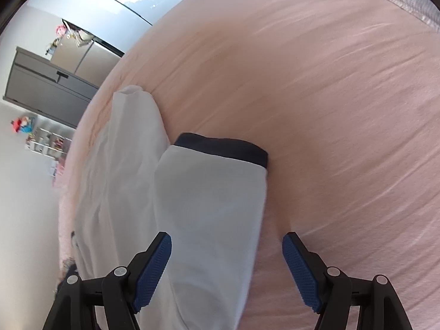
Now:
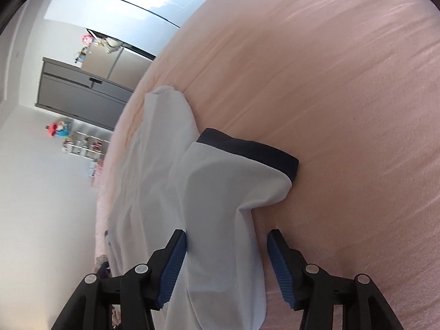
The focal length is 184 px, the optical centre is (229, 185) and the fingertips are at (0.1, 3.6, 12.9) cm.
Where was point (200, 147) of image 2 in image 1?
[178, 150]
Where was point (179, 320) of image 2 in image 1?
[153, 315]
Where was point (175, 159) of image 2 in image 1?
[143, 158]
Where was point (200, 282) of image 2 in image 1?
[184, 275]
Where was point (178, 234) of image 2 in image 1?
[161, 237]
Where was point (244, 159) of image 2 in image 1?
[221, 158]
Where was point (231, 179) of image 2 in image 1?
[209, 179]
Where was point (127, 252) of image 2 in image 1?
[96, 253]
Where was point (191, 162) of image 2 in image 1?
[168, 165]
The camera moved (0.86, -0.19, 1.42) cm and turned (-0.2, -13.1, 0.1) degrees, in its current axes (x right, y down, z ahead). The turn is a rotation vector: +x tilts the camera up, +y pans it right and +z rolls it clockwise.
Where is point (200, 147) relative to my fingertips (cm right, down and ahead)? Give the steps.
Same point in image 1: (178, 150)
Lens distortion: too large to triangulate
Estimated depth ≈ 12.9 cm
Right of the camera = (x - centre x) · depth / focal length = (200 - 229) · 12.9 / 184 = -2.0 cm
Down from the camera = (y - centre y) · depth / focal length = (147 - 185) · 12.9 / 184 = -2.7 cm
From the fingertips = (right, down, depth) - fingertips = (-2.0, -2.7, 12.9) - (0.1, 3.6, 12.9) = (-2.1, -6.3, 0.0) cm
Between the fingers? no
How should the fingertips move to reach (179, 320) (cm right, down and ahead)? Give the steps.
Same point in image 1: (153, 315)
Lens distortion: too large to triangulate
Estimated depth ≈ 12.6 cm
Right of the camera ≈ -4.4 cm
Down from the camera ≈ 12.0 cm
From the fingertips = (right, down, depth) - fingertips = (-4.4, 12.0, 12.6) - (0.1, 3.6, 12.9) = (-4.5, 8.4, -0.3) cm
Between the fingers? no
